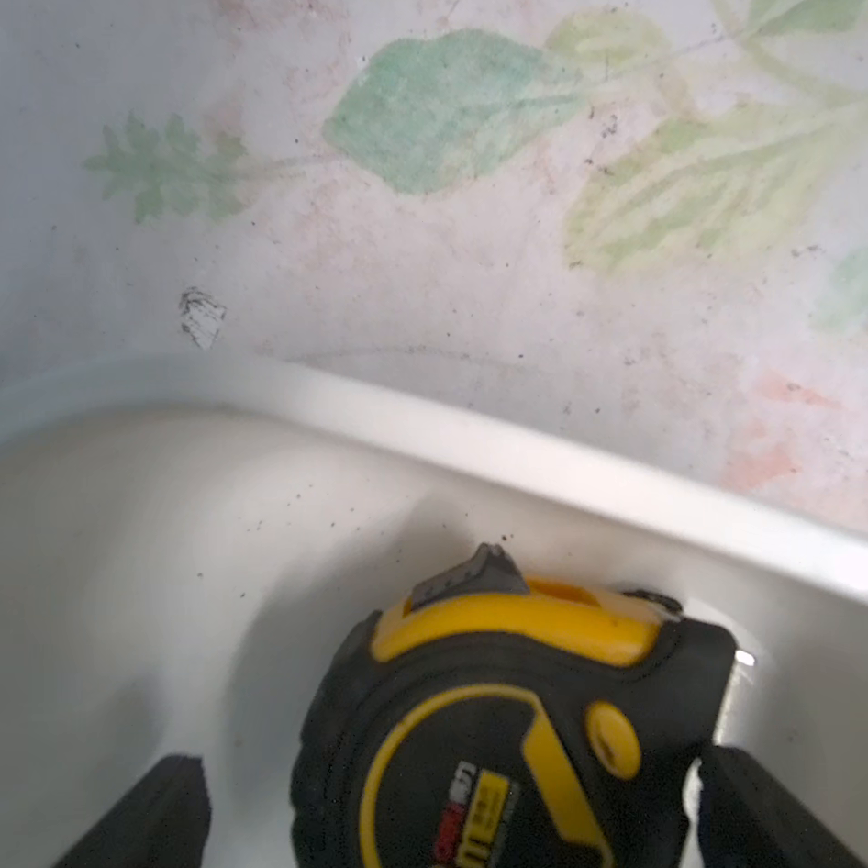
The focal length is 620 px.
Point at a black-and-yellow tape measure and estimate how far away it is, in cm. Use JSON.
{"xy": [501, 755], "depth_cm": 8.4}
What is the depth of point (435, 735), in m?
0.085
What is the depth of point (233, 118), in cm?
12.8
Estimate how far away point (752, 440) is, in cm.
11.9
